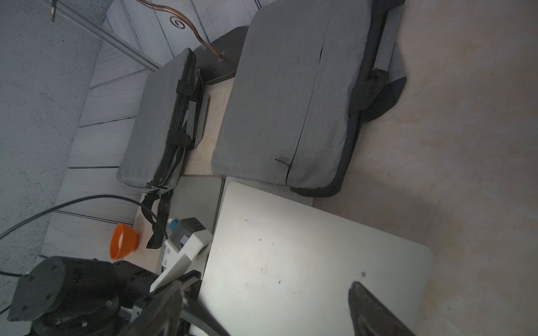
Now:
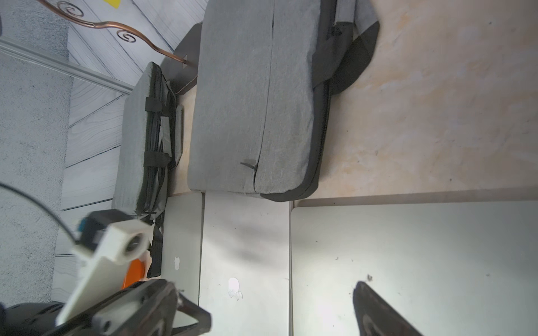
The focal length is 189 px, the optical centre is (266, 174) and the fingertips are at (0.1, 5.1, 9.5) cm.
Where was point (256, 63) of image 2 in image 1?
[300, 80]
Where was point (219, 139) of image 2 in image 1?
[254, 135]
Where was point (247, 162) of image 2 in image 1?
[281, 159]
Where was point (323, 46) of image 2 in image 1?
[362, 85]
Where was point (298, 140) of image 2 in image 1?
[330, 151]
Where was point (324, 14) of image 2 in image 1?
[367, 59]
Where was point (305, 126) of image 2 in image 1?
[338, 142]
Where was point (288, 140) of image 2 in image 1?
[322, 149]
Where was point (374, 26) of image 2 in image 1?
[402, 79]
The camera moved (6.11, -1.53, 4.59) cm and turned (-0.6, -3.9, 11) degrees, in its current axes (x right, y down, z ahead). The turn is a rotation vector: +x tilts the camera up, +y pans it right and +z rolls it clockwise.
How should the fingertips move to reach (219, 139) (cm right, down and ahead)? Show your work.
Match in image 1: (254, 135)
Lens distortion: small
Without the rotation = (254, 135) rotated by (0.6, 3.9, -11) degrees = (259, 135)
Shift in x = 259 − 219 = 40 px
Pixels from centre = 259 − 266 = -7 px
Depth = (focal length × move right − pixels from centre × move ahead) ÷ shift = (189 × 6.11 − (-7) × 4.59) ÷ 40 = (1154.79 − (-32.13)) ÷ 40 = 1186.92 ÷ 40 = 29.7 cm
Right of the camera ≈ -7.2 cm
Down from the camera ≈ -5.1 cm
Offset = (right, down, depth) − fingertips = (-7.2, -5.1, 29.7) − (0.1, 5.1, 9.5) = (-7.3, -10.2, 20.2) cm
Is that point where the fingertips would close? no
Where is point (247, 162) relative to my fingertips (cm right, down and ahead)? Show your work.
Match in image 1: (281, 159)
Lens distortion: small
Without the rotation = (281, 159) rotated by (0.6, 3.9, -11) degrees = (291, 153)
Shift in x = 291 − 247 = 44 px
Pixels from centre = 291 − 266 = 25 px
Depth = (focal length × move right − pixels from centre × move ahead) ÷ shift = (189 × 6.11 − 25 × 4.59) ÷ 44 = (1154.79 − 114.75) ÷ 44 = 1040.04 ÷ 44 = 23.6 cm
Right of the camera = (x − centre x) × depth ÷ focal length = (247 − 266) × 23.6 ÷ 189 = -2.4 cm
Down from the camera = (y − centre y) × depth ÷ focal length = (162 − 174) × 23.6 ÷ 189 = -1.5 cm
Offset = (right, down, depth) − fingertips = (-2.4, -1.5, 23.6) − (0.1, 5.1, 9.5) = (-2.5, -6.6, 14.1) cm
Is that point where the fingertips would close? no
